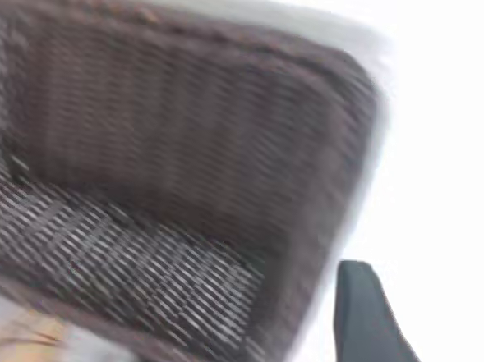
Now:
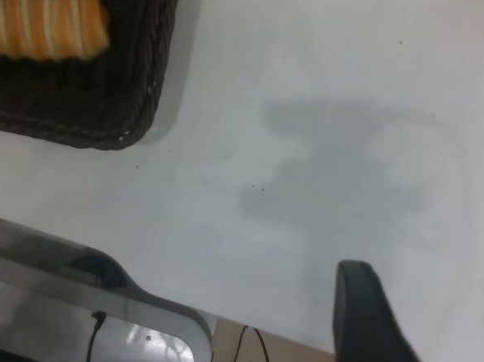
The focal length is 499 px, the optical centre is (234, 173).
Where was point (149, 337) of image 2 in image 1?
out of view
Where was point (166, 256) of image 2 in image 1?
out of view
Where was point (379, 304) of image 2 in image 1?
on the gripper
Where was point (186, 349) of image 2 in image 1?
out of view
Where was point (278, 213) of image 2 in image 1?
out of view
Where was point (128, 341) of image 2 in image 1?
out of view
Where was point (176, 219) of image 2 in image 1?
out of view
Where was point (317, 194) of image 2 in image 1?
out of view
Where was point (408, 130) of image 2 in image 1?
out of view
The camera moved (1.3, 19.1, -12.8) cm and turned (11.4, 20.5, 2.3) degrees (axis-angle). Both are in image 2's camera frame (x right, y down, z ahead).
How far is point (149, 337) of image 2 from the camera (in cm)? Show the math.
Match in image 1: out of view, so can't triangulate
Depth ≈ 72.1 cm
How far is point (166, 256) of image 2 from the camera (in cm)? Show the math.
Match in image 1: out of view, so can't triangulate
Depth ≈ 46.8 cm
